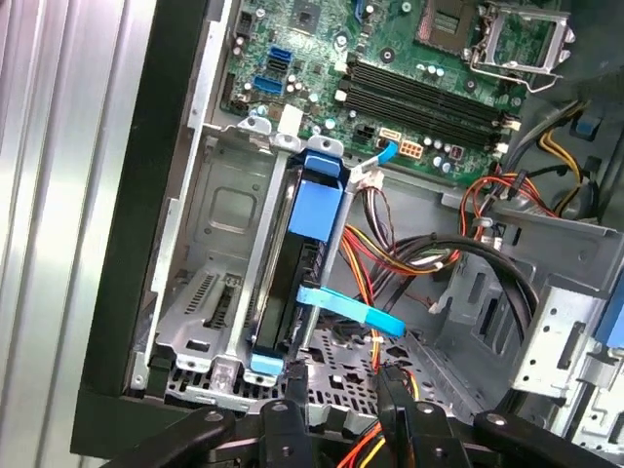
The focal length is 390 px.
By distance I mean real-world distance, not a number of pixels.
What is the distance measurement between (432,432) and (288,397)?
43 millimetres

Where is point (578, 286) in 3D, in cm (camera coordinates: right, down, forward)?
(15.9, 2.8, 22.7)

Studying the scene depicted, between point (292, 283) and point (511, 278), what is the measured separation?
0.162 meters

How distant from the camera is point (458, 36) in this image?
1.036 feet

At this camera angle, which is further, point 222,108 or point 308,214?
point 222,108

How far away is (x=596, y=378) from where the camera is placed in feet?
0.696

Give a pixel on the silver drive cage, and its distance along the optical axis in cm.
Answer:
(210, 292), 29.0 cm

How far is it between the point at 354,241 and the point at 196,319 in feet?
0.411

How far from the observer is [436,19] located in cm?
31.2

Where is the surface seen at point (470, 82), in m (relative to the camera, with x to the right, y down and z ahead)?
(0.135, -0.133, 0.324)

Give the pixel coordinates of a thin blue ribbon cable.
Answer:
(352, 307)

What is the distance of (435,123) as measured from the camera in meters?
0.323

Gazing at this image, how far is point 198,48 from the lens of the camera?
158 millimetres

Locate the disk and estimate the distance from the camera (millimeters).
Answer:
(298, 269), 199 millimeters

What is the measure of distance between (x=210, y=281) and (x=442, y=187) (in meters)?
0.220

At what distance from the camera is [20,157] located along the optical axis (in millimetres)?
320

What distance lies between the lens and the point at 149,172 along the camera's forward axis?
164 mm

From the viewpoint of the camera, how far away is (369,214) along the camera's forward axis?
322 mm

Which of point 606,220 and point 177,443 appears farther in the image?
point 606,220

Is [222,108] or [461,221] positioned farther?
[461,221]
